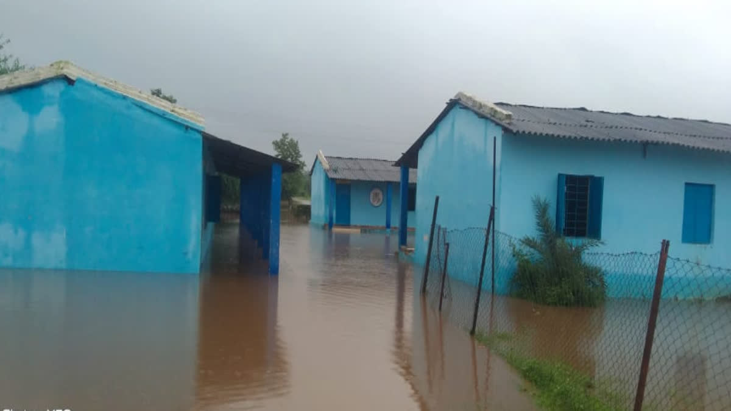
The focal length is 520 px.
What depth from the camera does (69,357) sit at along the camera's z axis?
223 inches

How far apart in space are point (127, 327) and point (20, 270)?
5.27m

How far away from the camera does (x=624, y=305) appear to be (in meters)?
10.6

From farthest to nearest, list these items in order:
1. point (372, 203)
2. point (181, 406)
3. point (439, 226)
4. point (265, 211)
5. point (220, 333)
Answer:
point (372, 203) > point (265, 211) > point (439, 226) > point (220, 333) > point (181, 406)

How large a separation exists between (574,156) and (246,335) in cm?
811

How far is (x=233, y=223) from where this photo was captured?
32.6m

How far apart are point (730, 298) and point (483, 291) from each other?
5.93 m

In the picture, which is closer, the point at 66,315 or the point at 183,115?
the point at 66,315

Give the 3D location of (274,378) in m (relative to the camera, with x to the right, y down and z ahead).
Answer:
(-0.98, 1.86, 5.57)

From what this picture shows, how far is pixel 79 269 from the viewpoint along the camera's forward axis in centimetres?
1091

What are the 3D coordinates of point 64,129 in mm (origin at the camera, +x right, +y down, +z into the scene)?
(-6339, -1606, 10945)

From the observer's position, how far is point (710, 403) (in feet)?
18.2

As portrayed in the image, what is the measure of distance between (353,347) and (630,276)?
772 cm

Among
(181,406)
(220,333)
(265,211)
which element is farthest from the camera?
(265,211)

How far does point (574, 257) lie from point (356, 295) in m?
4.40

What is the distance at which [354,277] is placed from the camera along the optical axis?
41.7ft

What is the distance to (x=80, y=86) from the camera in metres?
10.9

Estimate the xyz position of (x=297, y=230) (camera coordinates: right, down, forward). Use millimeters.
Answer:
(-3736, 1374, 28547)

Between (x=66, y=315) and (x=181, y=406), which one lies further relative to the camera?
(x=66, y=315)

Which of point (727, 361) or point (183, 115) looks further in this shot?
point (183, 115)

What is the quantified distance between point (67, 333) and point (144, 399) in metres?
2.53

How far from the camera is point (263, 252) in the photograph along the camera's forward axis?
16.0 metres

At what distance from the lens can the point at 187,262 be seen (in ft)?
37.2
